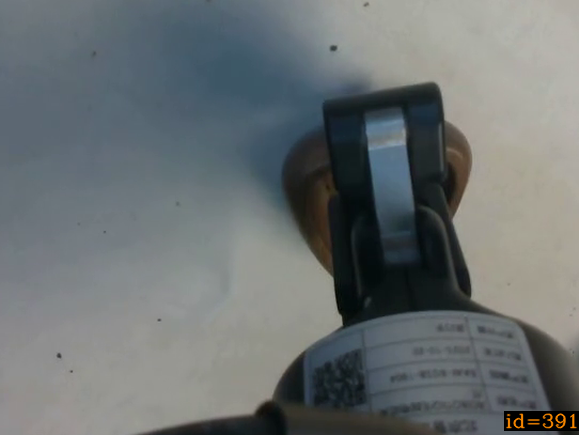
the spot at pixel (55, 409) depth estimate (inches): 16
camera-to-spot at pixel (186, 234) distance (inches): 12
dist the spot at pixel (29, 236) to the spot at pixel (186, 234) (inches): 3
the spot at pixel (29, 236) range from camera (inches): 12
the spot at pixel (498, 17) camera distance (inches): 10
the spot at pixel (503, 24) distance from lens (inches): 10
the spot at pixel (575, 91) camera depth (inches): 11
